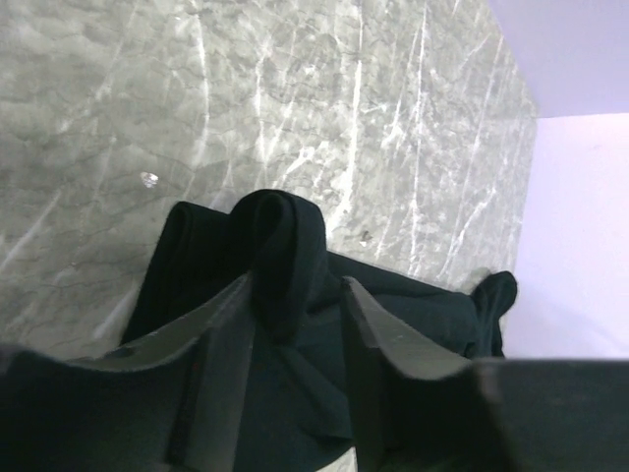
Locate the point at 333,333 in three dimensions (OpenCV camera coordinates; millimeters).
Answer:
(13, 59, 239)

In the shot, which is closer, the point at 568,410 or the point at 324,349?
the point at 568,410

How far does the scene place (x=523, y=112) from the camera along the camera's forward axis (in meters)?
0.653

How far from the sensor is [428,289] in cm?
37.2

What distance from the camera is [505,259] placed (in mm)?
690

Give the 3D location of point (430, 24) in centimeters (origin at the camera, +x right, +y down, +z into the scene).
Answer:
(10.5, -19.1, 33.9)

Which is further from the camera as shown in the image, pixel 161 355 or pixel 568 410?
pixel 161 355

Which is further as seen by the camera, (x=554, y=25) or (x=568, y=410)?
(x=554, y=25)

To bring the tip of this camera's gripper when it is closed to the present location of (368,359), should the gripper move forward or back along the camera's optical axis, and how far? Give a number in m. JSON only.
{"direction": "back", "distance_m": 0.073}

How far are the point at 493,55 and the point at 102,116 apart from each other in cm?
50.1

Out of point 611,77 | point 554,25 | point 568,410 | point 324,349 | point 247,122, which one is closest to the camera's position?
point 568,410

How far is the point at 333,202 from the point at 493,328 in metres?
0.453

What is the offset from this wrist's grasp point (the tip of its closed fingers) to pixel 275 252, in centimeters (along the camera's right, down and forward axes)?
(-1.0, -1.2, 1.0)

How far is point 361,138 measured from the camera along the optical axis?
10.91 inches

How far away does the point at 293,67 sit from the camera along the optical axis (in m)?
0.215

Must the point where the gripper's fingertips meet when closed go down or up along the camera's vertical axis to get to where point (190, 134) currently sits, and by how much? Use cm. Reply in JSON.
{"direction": "up", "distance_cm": 6.4}

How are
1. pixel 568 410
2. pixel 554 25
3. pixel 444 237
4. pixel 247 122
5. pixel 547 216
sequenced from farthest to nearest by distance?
pixel 547 216
pixel 554 25
pixel 444 237
pixel 247 122
pixel 568 410

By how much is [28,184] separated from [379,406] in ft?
0.434

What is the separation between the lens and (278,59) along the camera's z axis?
0.675 feet

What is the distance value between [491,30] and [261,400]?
49.8 cm

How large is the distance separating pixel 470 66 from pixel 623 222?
1.640ft

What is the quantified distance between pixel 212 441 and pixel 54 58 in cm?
13.1

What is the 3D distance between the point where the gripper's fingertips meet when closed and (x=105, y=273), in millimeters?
76

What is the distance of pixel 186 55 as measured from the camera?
6.47 inches

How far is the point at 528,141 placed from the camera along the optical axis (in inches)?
28.00

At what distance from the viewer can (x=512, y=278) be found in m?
0.607

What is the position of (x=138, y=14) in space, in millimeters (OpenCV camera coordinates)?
(-67, -86, 147)
